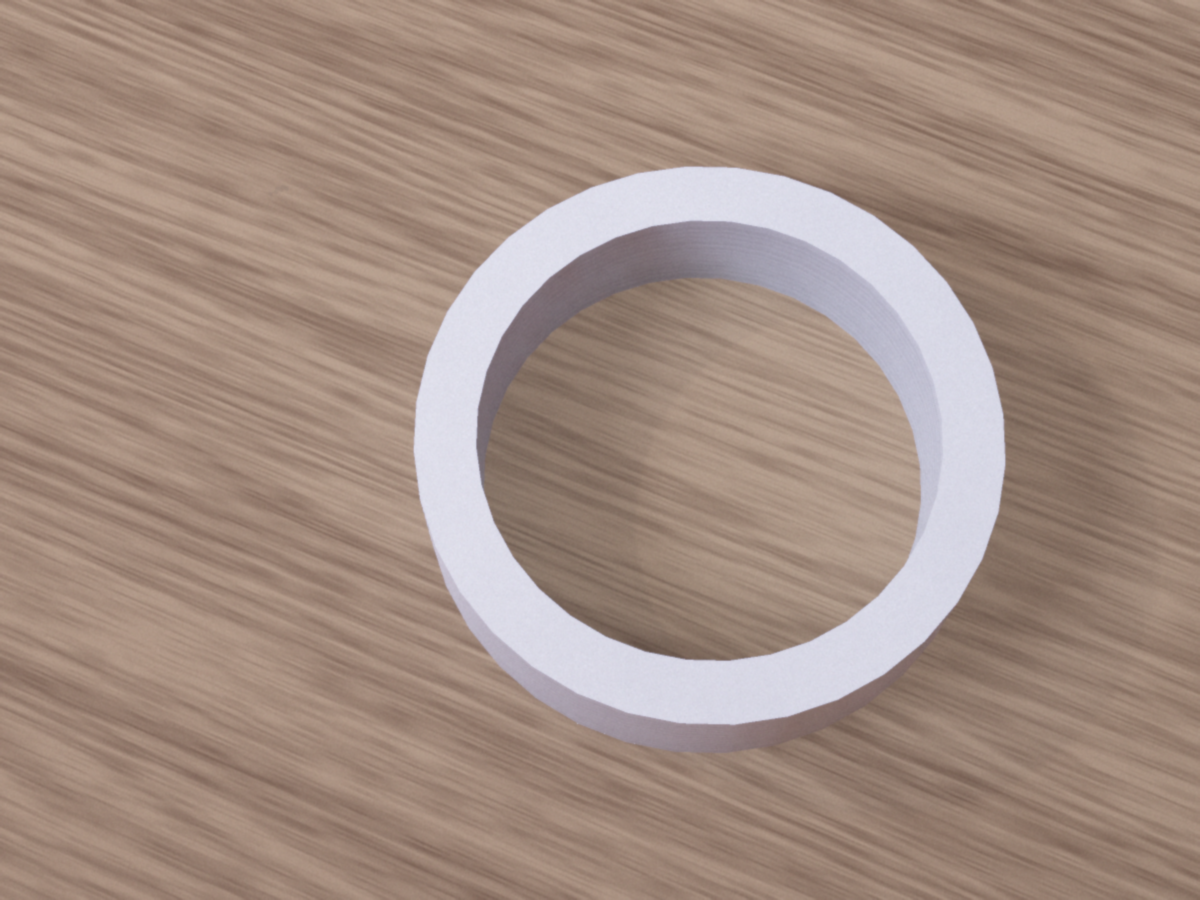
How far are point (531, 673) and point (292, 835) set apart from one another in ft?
0.161

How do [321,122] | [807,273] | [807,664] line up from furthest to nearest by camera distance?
[321,122] > [807,273] > [807,664]

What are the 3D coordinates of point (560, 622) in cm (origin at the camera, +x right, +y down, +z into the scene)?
(-0.6, 2.7, 32.5)

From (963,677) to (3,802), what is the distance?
0.527 feet

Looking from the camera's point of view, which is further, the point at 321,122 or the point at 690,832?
the point at 321,122

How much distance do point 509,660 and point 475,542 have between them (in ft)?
0.068

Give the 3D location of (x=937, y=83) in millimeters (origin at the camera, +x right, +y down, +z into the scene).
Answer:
(63, -68, 383)

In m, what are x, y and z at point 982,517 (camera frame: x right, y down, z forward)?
(0.061, 0.011, 0.330)

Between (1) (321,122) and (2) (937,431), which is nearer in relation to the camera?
(2) (937,431)

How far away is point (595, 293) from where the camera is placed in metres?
0.364

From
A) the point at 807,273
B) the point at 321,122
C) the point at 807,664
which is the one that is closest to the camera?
the point at 807,664

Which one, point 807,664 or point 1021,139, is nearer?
point 807,664

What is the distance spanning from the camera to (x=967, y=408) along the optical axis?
0.336m

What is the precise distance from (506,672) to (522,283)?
0.214 feet

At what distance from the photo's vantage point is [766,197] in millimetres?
349

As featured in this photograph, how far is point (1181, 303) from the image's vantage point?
14.50 inches

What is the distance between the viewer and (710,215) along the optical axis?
0.348m

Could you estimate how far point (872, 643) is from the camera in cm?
32.4

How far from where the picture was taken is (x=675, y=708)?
32.0 centimetres

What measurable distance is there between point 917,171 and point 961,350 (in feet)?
0.167

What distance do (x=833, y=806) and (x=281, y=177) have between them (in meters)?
0.150

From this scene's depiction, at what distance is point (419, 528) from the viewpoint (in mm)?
355

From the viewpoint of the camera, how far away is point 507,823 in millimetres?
338
